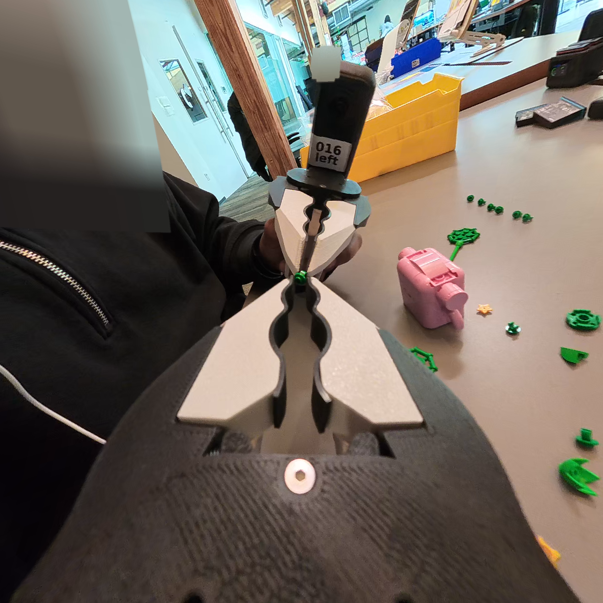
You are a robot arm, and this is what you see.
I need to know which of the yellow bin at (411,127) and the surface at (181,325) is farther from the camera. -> the yellow bin at (411,127)
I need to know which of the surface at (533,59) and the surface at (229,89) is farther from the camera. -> the surface at (229,89)
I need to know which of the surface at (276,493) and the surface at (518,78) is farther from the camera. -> the surface at (518,78)
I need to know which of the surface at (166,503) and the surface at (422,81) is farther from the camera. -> the surface at (422,81)
